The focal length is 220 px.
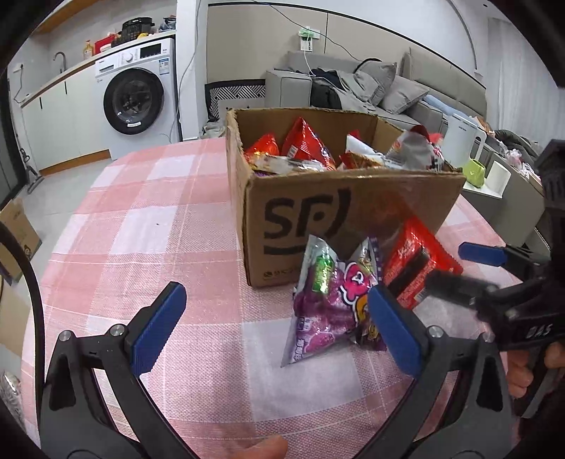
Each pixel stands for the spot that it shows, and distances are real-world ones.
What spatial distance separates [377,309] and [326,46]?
267.4cm

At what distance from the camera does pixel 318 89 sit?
1540mm

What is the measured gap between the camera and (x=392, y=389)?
0.14m

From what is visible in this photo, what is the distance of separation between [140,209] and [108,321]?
20.4 centimetres

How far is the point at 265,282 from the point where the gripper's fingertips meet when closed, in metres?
0.10

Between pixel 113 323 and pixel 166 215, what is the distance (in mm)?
188

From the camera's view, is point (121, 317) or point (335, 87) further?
point (335, 87)

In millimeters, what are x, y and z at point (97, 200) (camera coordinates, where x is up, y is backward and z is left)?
(43, -331, 369)

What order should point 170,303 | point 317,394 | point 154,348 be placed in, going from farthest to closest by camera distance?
point 317,394
point 170,303
point 154,348

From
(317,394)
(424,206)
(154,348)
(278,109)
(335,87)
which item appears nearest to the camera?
(154,348)

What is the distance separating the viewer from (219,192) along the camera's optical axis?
361 millimetres

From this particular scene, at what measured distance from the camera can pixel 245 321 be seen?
0.651 ft

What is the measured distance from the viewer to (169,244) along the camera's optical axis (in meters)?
0.27

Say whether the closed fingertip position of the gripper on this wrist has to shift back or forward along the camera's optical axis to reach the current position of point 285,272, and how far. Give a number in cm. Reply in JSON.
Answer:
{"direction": "forward", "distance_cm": 8.4}

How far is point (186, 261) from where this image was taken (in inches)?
9.90

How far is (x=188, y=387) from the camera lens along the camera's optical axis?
5.48 inches

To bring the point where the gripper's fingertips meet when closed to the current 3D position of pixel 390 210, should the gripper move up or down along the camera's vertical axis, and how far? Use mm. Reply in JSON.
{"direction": "up", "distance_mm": 44}

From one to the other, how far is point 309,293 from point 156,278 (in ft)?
0.60

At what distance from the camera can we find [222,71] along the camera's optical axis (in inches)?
75.36

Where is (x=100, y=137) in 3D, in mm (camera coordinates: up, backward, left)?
(913, -1631, 1931)

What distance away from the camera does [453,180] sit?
0.589 feet

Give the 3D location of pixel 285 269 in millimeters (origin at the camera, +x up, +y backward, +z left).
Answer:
(-47, -210, -8)

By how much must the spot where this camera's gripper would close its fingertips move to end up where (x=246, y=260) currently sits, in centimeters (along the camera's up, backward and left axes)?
(-0.1, -6.4, 2.8)

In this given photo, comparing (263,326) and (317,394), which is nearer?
(317,394)

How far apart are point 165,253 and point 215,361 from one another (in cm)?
15.5

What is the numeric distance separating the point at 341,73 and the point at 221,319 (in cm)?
237.2

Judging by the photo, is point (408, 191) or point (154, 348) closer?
point (154, 348)
